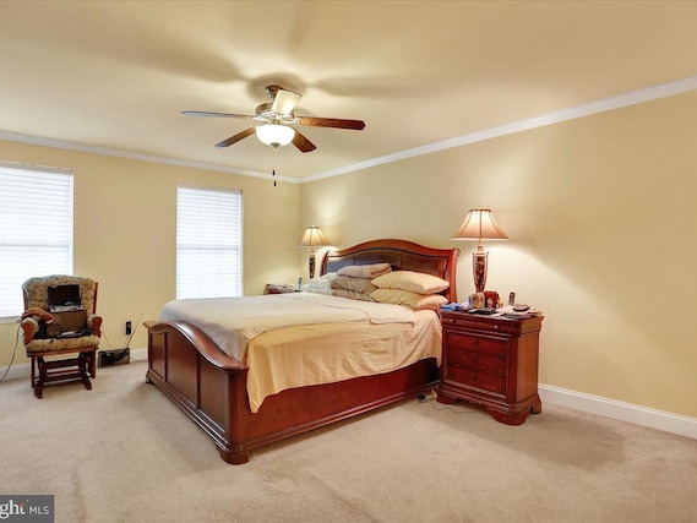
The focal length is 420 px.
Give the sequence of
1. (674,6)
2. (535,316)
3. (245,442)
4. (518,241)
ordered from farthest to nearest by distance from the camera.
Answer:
(518,241), (535,316), (245,442), (674,6)

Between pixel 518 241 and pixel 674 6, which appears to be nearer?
pixel 674 6

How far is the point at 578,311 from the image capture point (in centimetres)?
336

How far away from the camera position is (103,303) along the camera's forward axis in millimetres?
4916

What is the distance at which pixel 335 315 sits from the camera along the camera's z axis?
10.4 ft

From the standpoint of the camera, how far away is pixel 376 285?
4243mm

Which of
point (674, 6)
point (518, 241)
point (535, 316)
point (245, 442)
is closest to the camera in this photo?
point (674, 6)

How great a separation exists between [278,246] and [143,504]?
445cm

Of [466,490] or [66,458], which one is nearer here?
[466,490]

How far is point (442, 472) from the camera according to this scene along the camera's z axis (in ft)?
7.84

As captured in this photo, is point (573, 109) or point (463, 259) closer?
point (573, 109)

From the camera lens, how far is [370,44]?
243cm

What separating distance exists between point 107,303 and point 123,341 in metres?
0.49

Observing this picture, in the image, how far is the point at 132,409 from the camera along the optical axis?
342cm

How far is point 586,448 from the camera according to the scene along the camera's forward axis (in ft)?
8.71

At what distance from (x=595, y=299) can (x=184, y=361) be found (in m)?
3.26

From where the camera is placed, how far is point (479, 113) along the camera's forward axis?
3500 millimetres

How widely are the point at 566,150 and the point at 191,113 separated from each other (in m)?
2.92

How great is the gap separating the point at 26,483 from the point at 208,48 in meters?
2.61

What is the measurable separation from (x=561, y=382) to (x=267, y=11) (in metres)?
3.44

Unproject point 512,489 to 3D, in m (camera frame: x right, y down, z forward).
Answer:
(0.87, 1.21, 2.21)

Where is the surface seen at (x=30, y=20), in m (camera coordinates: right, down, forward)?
(-1.66, -1.26, 2.25)

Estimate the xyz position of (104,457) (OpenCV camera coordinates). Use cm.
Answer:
(-148, 119, 261)
